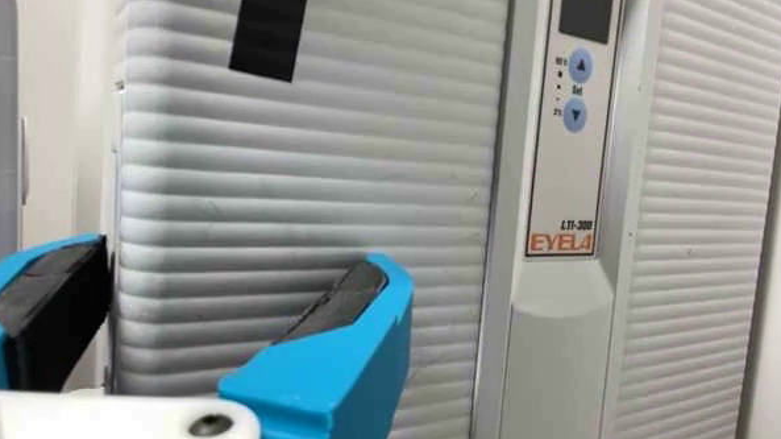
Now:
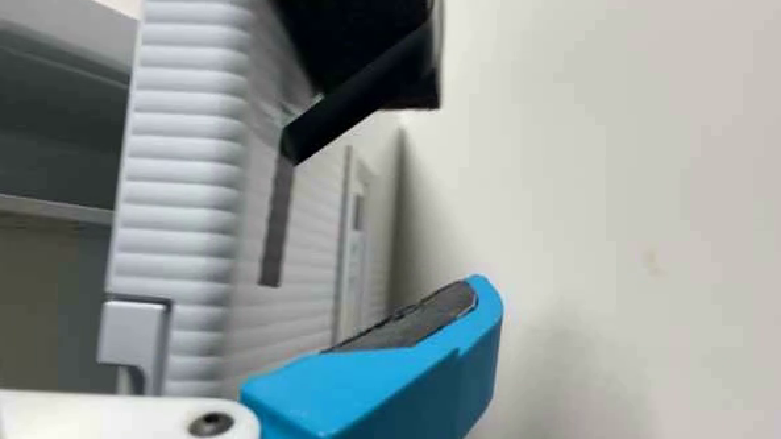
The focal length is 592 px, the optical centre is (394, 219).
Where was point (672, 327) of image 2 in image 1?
out of view
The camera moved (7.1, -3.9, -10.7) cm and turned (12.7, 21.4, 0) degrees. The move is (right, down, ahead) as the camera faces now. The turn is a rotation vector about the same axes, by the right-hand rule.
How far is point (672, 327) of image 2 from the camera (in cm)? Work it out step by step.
In image 1: out of view, so can't triangulate
Estimated depth ≈ 34.6 cm
